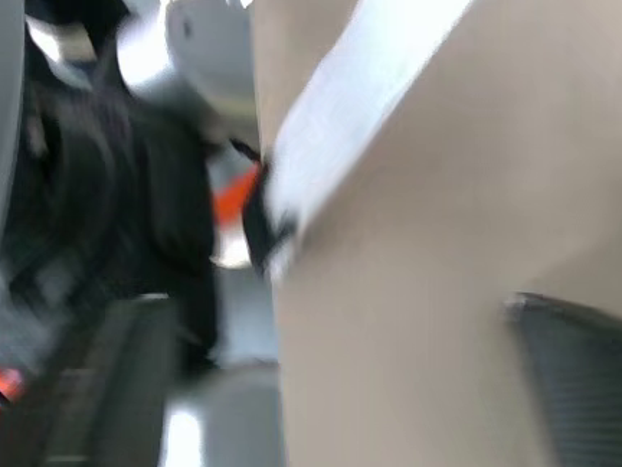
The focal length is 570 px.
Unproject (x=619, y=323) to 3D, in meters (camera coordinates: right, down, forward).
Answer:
(0.043, 0.013, 0.079)

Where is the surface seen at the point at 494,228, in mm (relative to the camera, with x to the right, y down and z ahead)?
(35, -1, 109)

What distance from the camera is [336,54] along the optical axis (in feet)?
0.404

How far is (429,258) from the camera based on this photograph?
0.105 metres

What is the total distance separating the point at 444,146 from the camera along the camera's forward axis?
0.362 feet

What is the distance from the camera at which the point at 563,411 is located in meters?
0.083

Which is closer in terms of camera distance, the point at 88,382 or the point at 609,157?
the point at 88,382

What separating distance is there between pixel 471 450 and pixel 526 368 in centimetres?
1.6

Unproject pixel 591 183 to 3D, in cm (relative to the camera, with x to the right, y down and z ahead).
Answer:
(5.1, -0.9, 10.5)

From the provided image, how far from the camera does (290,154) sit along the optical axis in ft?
0.389

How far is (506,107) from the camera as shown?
0.372 feet

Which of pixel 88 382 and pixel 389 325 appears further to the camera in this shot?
pixel 389 325

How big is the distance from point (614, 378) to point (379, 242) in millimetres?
48

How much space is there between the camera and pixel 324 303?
0.110 m

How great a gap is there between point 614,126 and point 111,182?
182 millimetres

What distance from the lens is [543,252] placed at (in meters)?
0.104

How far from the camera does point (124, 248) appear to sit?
0.228 m

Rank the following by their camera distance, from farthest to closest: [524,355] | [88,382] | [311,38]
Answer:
[311,38] > [524,355] > [88,382]

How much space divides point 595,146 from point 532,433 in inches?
2.11

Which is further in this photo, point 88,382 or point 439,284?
point 439,284

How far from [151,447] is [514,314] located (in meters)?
0.065

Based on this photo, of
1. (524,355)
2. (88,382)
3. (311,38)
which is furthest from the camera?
(311,38)
